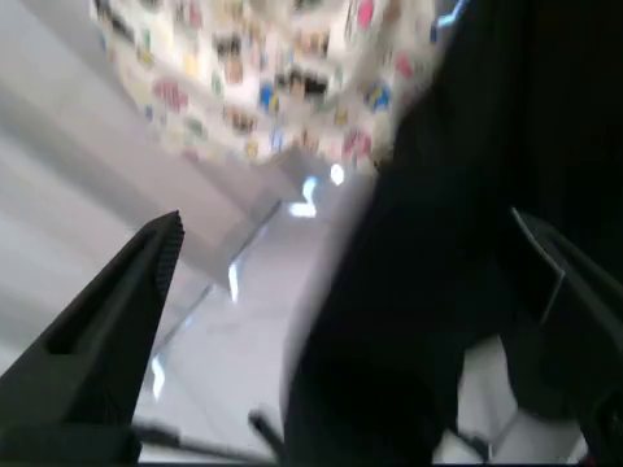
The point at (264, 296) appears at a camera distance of 1.40 m.
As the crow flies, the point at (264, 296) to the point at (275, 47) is 0.99 m.
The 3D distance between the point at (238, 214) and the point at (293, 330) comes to 0.46 m.
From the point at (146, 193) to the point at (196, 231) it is 0.23 m.
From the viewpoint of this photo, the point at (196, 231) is 1.39 m away.
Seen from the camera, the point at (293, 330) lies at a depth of 1.28 m.
